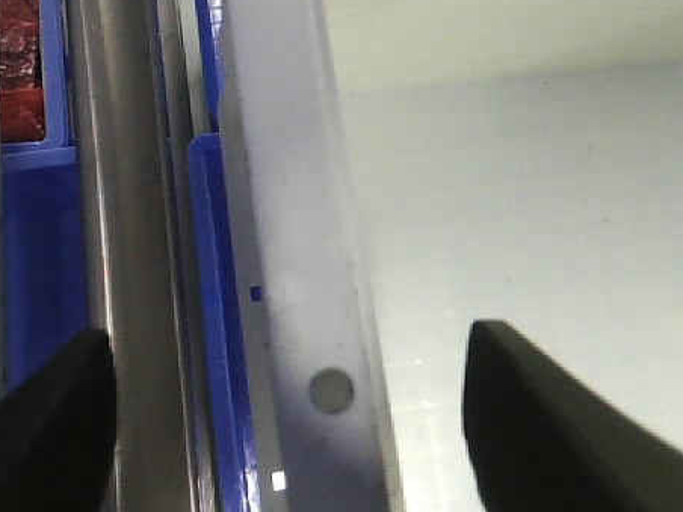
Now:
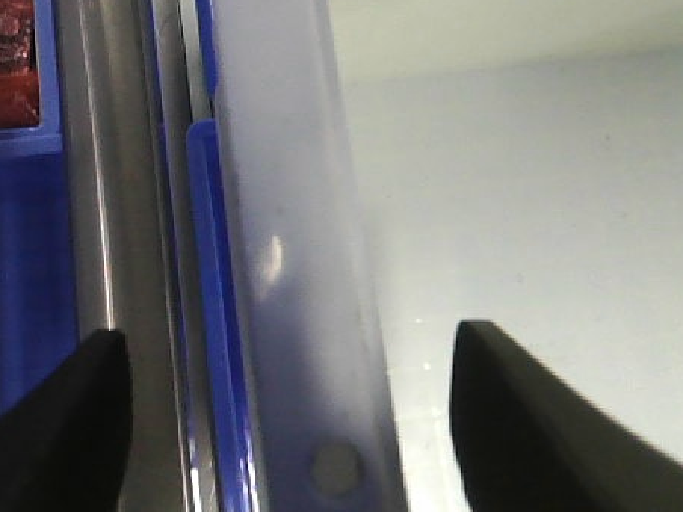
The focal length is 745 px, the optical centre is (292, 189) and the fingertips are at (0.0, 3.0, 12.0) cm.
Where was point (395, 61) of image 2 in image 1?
[388, 74]
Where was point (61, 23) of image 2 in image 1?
[72, 38]
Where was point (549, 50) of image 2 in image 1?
[533, 65]
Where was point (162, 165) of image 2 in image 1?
[168, 174]
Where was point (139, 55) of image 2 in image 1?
[145, 69]
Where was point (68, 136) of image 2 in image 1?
[80, 144]
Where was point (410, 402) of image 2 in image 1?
[402, 395]
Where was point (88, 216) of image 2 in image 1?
[98, 221]
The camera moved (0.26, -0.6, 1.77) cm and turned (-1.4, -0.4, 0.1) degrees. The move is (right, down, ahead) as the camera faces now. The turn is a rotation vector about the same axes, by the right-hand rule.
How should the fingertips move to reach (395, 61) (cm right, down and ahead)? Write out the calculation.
Match in image 1: (388, 74)
Lens distortion: small
With the camera's turn undone = (388, 74) rotated by (1.4, 0.4, -0.1) degrees = (393, 55)
Parallax in y = 55 − 61 = -6 px, too small to triangulate
Estimated depth ≈ 31.3 cm
Right of the camera = (x − centre x) × depth ÷ focal length = (395 − 292) × 31.3 ÷ 745 = 4.3 cm
Down from the camera = (y − centre y) × depth ÷ focal length = (61 − 189) × 31.3 ÷ 745 = -5.4 cm
Offset = (right, down, depth) − fingertips = (4.3, -5.4, 31.3) − (0.0, 3.0, 12.0) = (4.3, -8.4, 19.3) cm
Would the fingertips close on that exact spot? no
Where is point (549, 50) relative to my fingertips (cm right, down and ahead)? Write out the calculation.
Match in image 1: (533, 65)
Lens distortion: small
With the camera's turn undone = (533, 65) rotated by (1.4, 0.4, -0.1) degrees = (540, 45)
Parallax in x = 540 − 549 = -9 px, too small to triangulate
Estimated depth ≈ 32.3 cm
Right of the camera = (x − centre x) × depth ÷ focal length = (549 − 292) × 32.3 ÷ 745 = 11.1 cm
Down from the camera = (y − centre y) × depth ÷ focal length = (50 − 189) × 32.3 ÷ 745 = -6.0 cm
Offset = (right, down, depth) − fingertips = (11.1, -6.0, 32.3) − (0.0, 3.0, 12.0) = (11.1, -9.0, 20.3) cm
Would the fingertips close on that exact spot? no
